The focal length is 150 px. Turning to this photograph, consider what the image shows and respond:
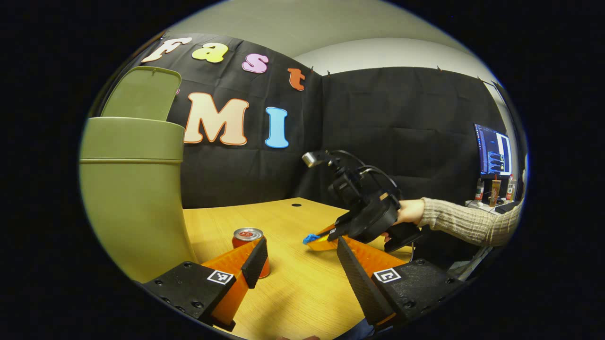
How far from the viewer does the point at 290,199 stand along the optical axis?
3.046ft

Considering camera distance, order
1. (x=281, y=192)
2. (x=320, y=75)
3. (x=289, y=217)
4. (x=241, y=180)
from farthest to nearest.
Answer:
(x=320, y=75)
(x=281, y=192)
(x=241, y=180)
(x=289, y=217)

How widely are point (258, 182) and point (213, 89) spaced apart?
616mm

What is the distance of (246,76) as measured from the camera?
0.652 m

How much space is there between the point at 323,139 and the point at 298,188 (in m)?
0.444

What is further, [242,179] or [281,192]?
[281,192]

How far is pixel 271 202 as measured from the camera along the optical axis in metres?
0.846

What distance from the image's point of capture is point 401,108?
2.654 feet

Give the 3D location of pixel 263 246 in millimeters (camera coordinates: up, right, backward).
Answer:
(-79, -37, -127)

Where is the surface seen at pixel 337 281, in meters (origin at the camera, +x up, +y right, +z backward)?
(-0.224, 0.066, -0.208)

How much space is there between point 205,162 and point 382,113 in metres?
1.142

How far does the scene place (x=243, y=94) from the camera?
664mm

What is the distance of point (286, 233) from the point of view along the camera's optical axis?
17.20 inches

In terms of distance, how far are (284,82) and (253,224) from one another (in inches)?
38.27

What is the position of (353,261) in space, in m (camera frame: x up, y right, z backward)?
(-0.072, 0.038, -0.088)

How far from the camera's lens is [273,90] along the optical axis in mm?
794

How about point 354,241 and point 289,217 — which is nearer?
point 354,241

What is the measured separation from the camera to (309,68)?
1005 millimetres

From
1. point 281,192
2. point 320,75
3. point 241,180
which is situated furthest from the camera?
point 320,75

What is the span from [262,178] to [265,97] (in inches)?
21.33

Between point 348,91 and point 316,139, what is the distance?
54.4 centimetres

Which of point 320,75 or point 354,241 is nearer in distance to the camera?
point 354,241

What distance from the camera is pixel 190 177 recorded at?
1.779ft
